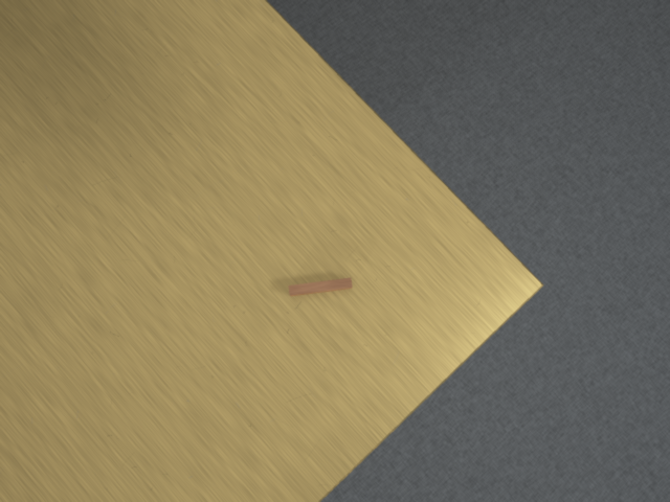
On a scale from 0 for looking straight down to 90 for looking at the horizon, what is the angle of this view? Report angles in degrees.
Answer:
7
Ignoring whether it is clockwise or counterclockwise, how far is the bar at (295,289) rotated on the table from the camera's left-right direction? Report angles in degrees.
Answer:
7
